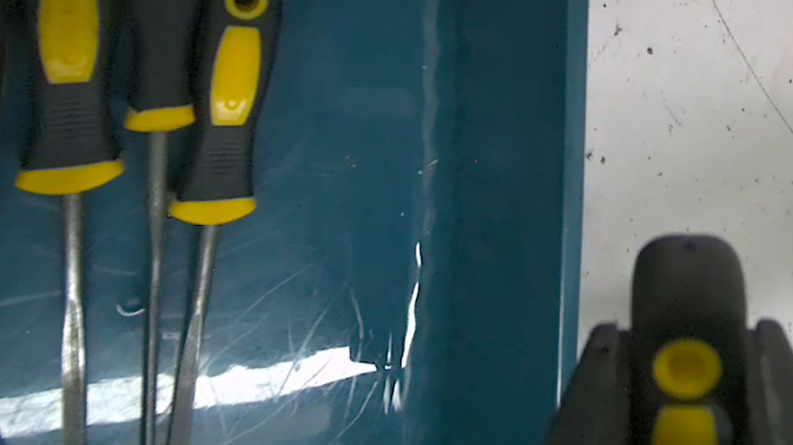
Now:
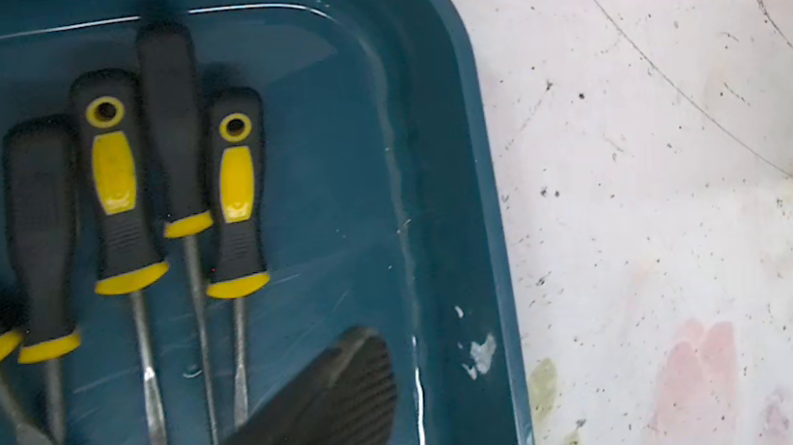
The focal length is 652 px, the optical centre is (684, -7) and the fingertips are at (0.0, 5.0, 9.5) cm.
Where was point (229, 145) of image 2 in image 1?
[234, 22]
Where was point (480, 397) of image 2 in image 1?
[498, 392]
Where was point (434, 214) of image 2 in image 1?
[470, 159]
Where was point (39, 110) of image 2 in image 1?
out of view
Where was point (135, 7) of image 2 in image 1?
out of view
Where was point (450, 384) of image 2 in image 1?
[455, 368]
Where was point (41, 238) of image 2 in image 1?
out of view
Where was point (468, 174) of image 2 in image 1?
[549, 128]
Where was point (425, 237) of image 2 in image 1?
[454, 186]
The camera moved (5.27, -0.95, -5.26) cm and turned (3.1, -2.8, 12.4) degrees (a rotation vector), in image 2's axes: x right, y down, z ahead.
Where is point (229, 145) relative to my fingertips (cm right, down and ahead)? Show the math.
Same point in image 1: (234, 22)
Lens distortion: small
Corrected for the turn = (234, 22) rotated by (-3.1, 2.8, -12.4) degrees = (296, 146)
Shift in x = 296 - 229 = 67 px
Pixels from centre = 296 - 684 = -388 px
Depth = (focal length · move right - pixels from centre · move ahead) / shift = (652 · 5.27 - (-388) · (-5.26)) / 67 = (3436.04 - 2040.88) / 67 = 1395.16 / 67 = 20.8 cm
Right of the camera ≈ -14.5 cm
Down from the camera ≈ 4.6 cm
From the fingertips = (right, down, depth) - fingertips = (-14.5, 4.6, 20.8) - (0.0, 5.0, 9.5) = (-14.5, -0.4, 11.3) cm
Between the fingers? no
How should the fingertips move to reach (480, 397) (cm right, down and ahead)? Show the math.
Same point in image 1: (498, 392)
Lens distortion: small
Corrected for the turn = (498, 392) rotated by (-3.1, 2.8, -12.4) degrees = (621, 466)
Shift in x = 621 - 480 = 141 px
Pixels from centre = 621 - 684 = -63 px
Depth = (focal length · move right - pixels from centre · move ahead) / shift = (652 · 5.27 - (-63) · (-5.26)) / 141 = (3436.04 - 331.38) / 141 = 3104.66 / 141 = 22.0 cm
Right of the camera ≈ -6.9 cm
Down from the camera ≈ 12.8 cm
From the fingertips = (right, down, depth) - fingertips = (-6.9, 12.8, 22.0) - (0.0, 5.0, 9.5) = (-6.9, 7.8, 12.5) cm
Between the fingers? no
